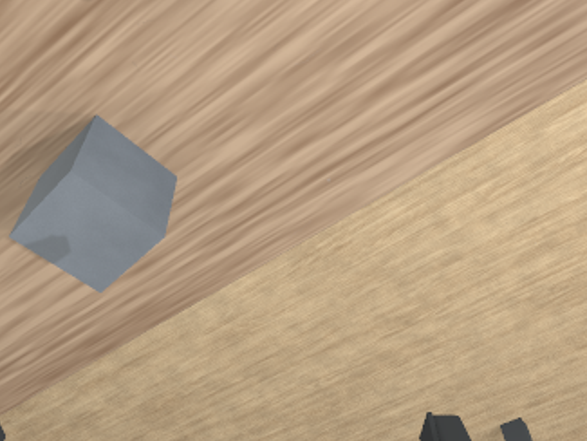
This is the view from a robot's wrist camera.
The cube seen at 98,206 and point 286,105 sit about 10cm from each other.
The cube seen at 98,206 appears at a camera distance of 27cm.
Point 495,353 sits 181cm from the camera.
